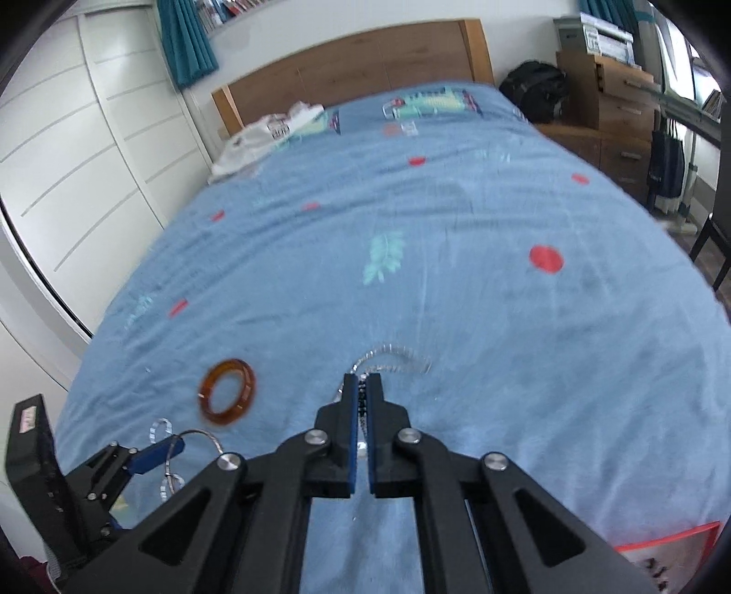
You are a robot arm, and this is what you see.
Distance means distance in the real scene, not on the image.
(1) Measure the point at (383,90) to the point at (298,106), straight line.
Solution: 0.476 m.
(2) The point at (266,421) or the point at (581,194), farther from camera?
Solution: The point at (581,194).
(3) Can you see whether the point at (491,274) or the point at (383,90) is farther from the camera?
Solution: The point at (383,90).
